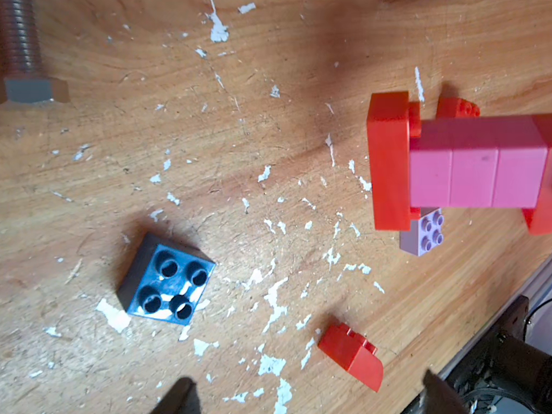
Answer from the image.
Operator: Rotate this image 180 degrees: would the threaded grey bolt at [29, 83] then appear lower than the lilac brick at [424, 237]?
Robot: Yes.
Operator: A vertical partition drawn in the image halfway between the blue brick at [170, 271] and the lilac brick at [424, 237] splits the picture in two. Which part holds the lilac brick at [424, 237]: left or right?
Robot: Right.
Operator: Considering only the threaded grey bolt at [29, 83] and the lilac brick at [424, 237], is the lilac brick at [424, 237] in the background or the foreground?
Robot: The background.
Operator: Would a camera move just long enough to touch the lilac brick at [424, 237] be too short to touch the threaded grey bolt at [29, 83]?
Robot: No.
Operator: If a strip of tape covers one side edge of the picture far enough to hide the blue brick at [170, 271] but not the lilac brick at [424, 237], which edge is it on: right or left?
Robot: Left.
